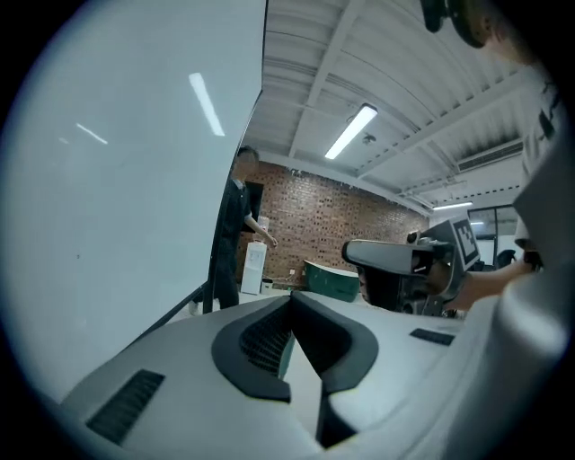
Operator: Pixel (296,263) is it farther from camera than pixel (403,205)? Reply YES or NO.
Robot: NO
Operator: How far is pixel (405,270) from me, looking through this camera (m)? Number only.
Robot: 0.11
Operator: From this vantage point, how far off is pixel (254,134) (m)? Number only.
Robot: 2.09
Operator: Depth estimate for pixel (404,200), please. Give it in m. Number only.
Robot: 3.07
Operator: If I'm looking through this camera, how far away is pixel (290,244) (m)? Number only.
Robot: 2.41
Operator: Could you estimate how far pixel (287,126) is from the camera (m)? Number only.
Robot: 1.84
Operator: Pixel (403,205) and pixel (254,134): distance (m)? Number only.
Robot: 4.08
